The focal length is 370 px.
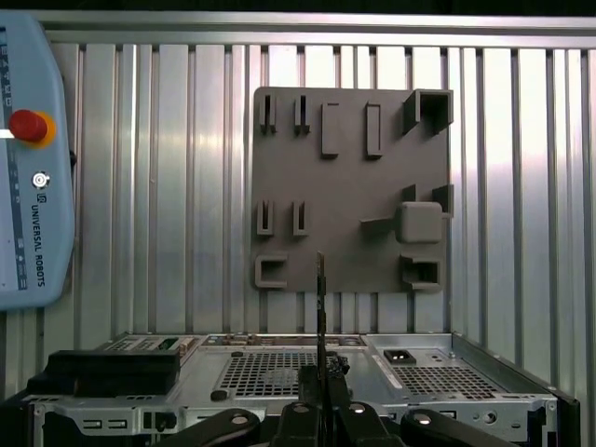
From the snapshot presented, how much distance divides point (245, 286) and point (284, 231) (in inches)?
2.82

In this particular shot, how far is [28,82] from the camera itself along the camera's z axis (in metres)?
0.355

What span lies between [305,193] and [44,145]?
10.29 inches

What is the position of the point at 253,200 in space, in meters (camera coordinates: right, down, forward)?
(-0.047, -0.028, 0.390)

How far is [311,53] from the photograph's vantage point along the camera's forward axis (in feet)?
1.315

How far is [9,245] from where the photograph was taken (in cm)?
35.7

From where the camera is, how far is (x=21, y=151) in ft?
1.163

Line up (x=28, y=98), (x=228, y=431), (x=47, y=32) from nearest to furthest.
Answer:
1. (x=228, y=431)
2. (x=28, y=98)
3. (x=47, y=32)

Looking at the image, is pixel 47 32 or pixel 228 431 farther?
pixel 47 32

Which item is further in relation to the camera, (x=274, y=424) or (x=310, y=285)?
(x=310, y=285)

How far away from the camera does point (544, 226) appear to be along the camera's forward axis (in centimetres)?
39.9

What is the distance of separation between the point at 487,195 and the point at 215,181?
11.60 inches

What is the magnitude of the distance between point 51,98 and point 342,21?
309 millimetres

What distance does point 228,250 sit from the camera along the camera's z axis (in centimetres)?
39.2

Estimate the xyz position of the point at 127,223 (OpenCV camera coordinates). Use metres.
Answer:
(-0.182, -0.004, 0.390)

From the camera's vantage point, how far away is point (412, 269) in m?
0.378

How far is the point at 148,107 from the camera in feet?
1.293

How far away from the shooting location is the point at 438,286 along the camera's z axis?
13.90 inches

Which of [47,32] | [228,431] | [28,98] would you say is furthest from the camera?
[47,32]

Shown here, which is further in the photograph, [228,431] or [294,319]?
[294,319]

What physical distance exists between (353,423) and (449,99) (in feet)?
1.121

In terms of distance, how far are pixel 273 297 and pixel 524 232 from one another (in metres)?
0.282

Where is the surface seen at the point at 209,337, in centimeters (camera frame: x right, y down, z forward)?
(-8.8, 11.0, 36.9)
